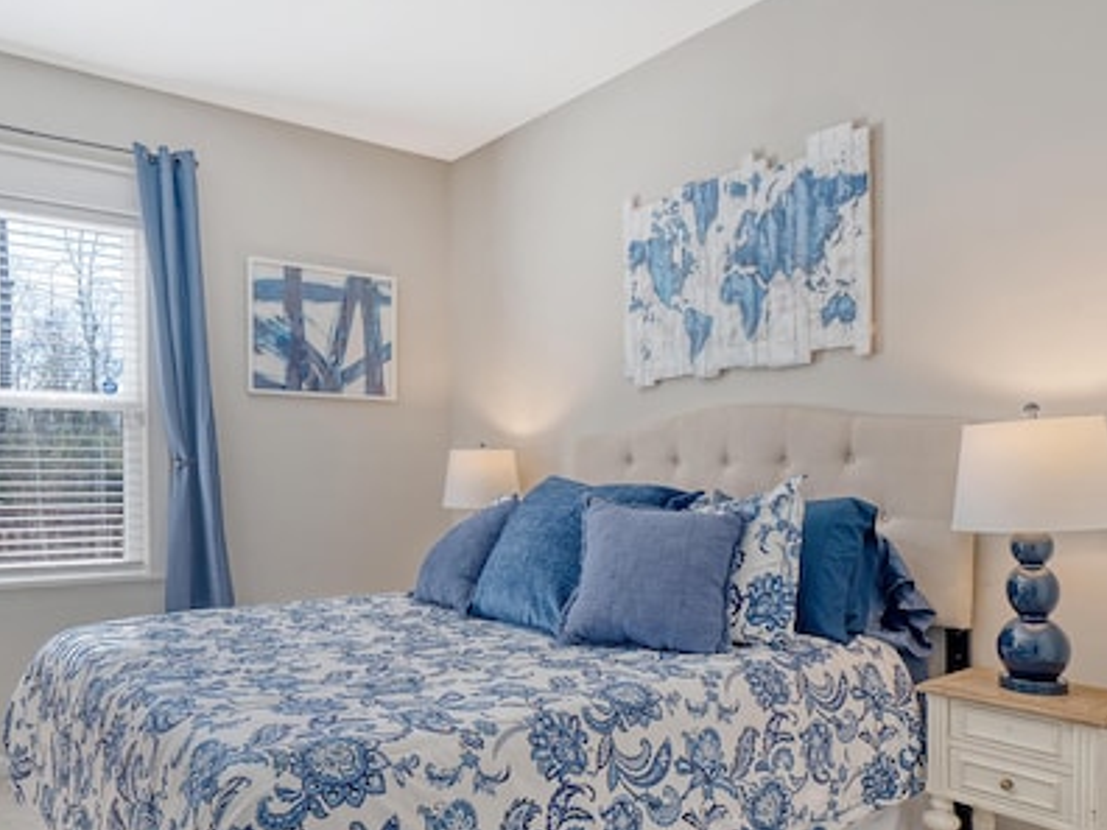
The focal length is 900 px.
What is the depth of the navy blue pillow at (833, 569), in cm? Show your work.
Endpoints: (846, 497), (835, 642)
True span ≈ 38.4 cm
Span in the image = √((846 - 835)² + (642 - 497)²) = 145 px
Depth = focal length × true span / span in the image = 900 × 38.4 / 145 = 238.3 cm
